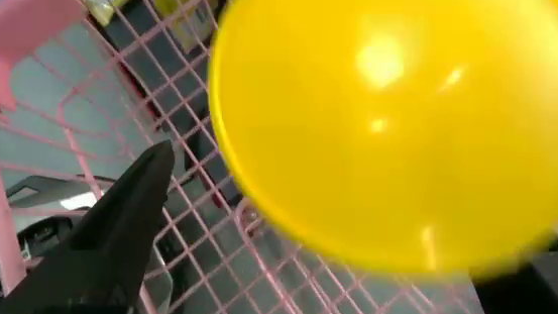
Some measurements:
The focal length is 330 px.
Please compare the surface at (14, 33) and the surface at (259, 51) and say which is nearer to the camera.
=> the surface at (259, 51)
